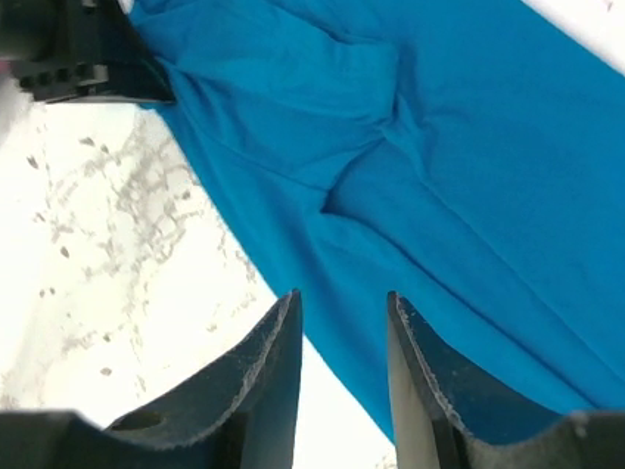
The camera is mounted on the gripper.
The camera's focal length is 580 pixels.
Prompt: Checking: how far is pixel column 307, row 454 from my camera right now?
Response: about 37.1 cm

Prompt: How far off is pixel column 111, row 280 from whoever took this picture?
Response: about 45.6 cm

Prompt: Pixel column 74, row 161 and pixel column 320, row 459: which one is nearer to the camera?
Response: pixel column 320, row 459

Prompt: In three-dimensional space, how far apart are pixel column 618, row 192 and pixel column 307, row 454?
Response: about 24.5 cm

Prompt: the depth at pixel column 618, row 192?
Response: about 29.8 cm

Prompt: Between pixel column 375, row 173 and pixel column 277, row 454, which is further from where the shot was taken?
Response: pixel column 375, row 173

